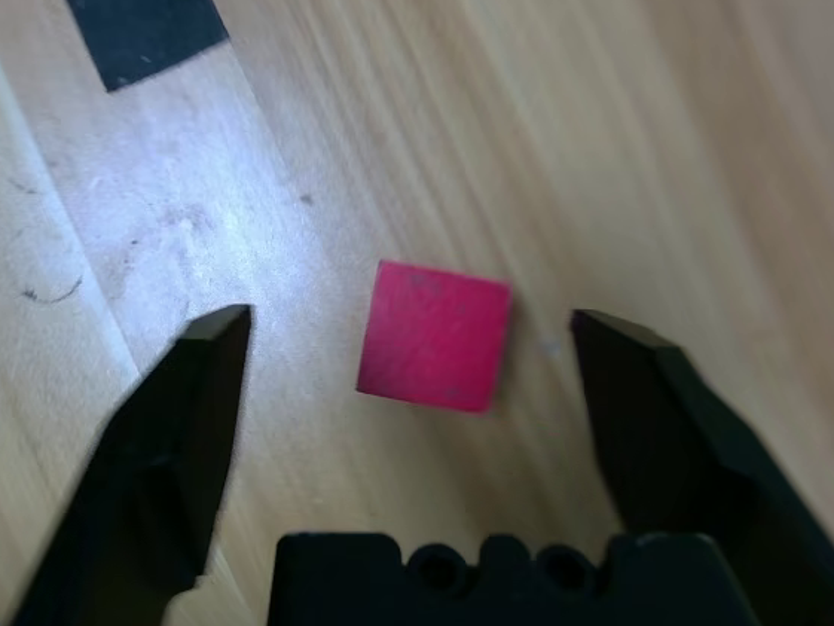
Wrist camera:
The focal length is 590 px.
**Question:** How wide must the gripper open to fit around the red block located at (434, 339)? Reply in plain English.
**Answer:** 1.6 inches or so.

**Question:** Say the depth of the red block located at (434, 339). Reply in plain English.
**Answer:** It's roughly 7.0 inches from the lens.

